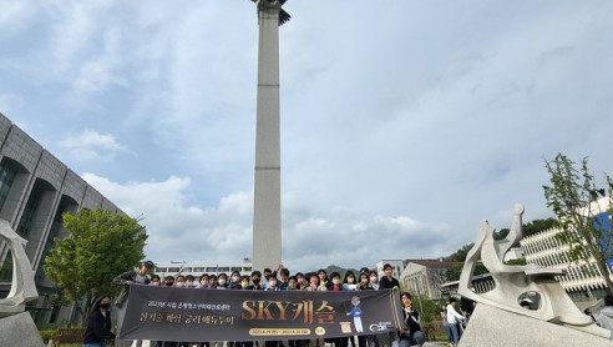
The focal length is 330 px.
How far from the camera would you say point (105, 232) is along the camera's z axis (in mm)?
20987

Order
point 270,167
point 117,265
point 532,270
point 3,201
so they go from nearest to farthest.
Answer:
1. point 532,270
2. point 270,167
3. point 117,265
4. point 3,201

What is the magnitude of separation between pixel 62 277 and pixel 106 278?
2422 mm

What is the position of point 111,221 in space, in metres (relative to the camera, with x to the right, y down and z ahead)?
(-13.86, 3.34, 22.69)

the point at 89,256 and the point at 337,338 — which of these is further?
the point at 89,256

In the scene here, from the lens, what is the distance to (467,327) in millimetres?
6013

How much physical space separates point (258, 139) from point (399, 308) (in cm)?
925

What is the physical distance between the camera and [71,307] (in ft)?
115

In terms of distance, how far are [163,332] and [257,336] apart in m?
1.89

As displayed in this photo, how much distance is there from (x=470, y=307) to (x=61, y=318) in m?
39.4

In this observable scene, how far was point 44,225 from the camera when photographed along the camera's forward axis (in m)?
32.1

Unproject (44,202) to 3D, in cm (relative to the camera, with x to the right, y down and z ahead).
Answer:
(-2775, 303, 3314)

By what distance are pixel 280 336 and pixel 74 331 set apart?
1066 centimetres

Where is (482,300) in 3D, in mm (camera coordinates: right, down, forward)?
(2939, 2115, 6080)

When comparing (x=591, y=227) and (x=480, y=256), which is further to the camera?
(x=591, y=227)

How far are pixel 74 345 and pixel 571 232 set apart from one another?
24.8m

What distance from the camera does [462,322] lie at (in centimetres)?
1095

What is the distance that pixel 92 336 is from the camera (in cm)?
631

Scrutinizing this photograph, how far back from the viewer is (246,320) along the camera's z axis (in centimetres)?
711

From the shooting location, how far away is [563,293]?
18.1 feet

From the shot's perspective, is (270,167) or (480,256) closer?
(480,256)

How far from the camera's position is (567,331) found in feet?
16.4

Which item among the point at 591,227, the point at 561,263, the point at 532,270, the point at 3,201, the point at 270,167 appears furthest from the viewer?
the point at 561,263
